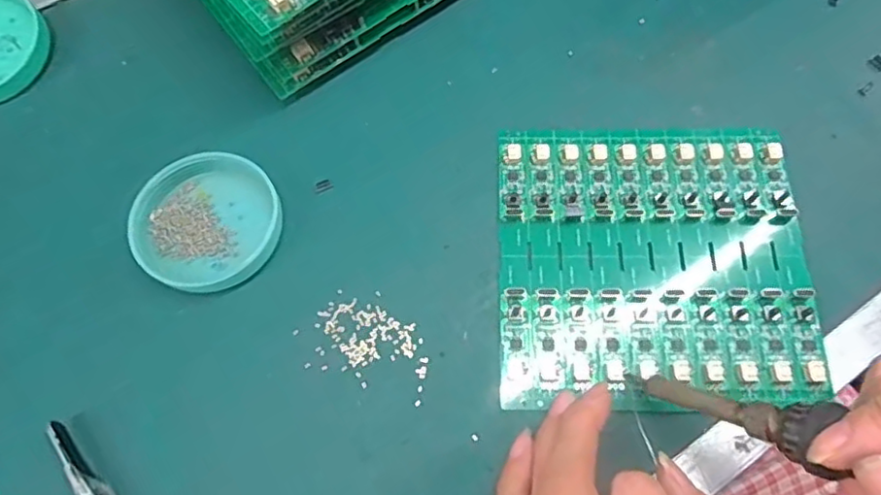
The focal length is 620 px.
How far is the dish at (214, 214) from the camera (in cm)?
28.9
